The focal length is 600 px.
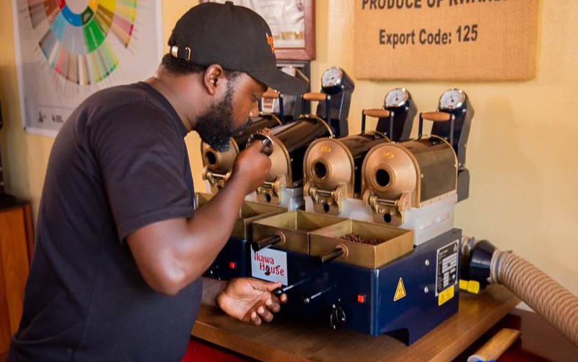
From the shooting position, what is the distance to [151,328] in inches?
43.9

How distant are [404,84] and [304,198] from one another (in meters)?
0.55

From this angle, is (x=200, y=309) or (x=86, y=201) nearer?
(x=86, y=201)

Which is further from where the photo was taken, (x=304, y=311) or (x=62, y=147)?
(x=304, y=311)

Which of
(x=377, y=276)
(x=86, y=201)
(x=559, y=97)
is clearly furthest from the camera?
(x=559, y=97)

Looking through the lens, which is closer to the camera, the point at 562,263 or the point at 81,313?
the point at 81,313

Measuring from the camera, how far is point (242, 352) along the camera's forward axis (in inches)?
56.5

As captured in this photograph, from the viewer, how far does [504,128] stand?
169 cm

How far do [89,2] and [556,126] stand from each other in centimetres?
208

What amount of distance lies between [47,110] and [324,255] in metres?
2.30

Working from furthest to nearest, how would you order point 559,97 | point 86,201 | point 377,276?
point 559,97 > point 377,276 > point 86,201

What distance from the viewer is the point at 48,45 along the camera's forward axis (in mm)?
3013

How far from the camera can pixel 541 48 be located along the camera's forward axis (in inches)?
62.5

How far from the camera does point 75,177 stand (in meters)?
1.04

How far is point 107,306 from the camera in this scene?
107cm

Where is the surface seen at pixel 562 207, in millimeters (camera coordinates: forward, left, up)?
(1622, -752, -73)

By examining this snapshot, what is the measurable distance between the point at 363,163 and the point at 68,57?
6.53 ft

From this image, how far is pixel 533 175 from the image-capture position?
5.44 ft

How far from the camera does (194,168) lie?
2467 millimetres

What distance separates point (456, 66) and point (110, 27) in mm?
1599

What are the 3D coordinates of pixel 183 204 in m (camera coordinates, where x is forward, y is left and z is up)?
(0.94, 0.16, -0.04)

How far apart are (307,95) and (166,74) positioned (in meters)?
0.64

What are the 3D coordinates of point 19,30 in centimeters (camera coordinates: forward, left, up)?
(320, 141, 78)
